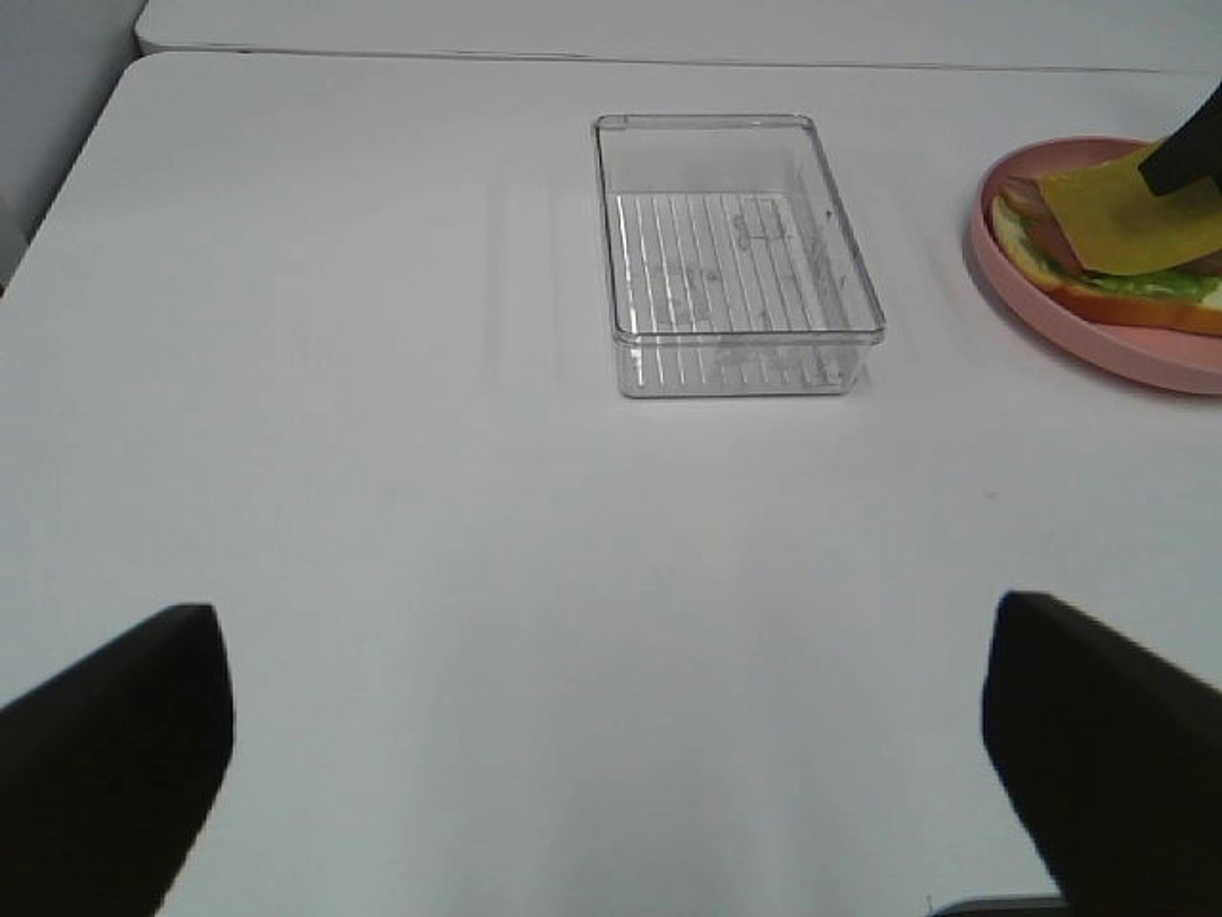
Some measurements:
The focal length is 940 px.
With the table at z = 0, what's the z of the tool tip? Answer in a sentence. The drop is 24.1 cm.
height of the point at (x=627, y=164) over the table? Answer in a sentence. It's 1.6 cm up.
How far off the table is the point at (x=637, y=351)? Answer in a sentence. It's 2.1 cm up.
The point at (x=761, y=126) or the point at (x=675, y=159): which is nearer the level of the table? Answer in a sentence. It's the point at (x=675, y=159).
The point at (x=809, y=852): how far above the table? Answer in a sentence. Its height is 0.0 cm.
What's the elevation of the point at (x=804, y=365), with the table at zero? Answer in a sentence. Its height is 1.7 cm.
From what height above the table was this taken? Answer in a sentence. It's 35.3 cm up.
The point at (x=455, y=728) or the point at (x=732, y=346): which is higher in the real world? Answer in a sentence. The point at (x=732, y=346) is higher.
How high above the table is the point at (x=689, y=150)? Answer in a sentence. Its height is 2.7 cm.
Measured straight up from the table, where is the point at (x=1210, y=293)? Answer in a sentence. Its height is 2.8 cm.
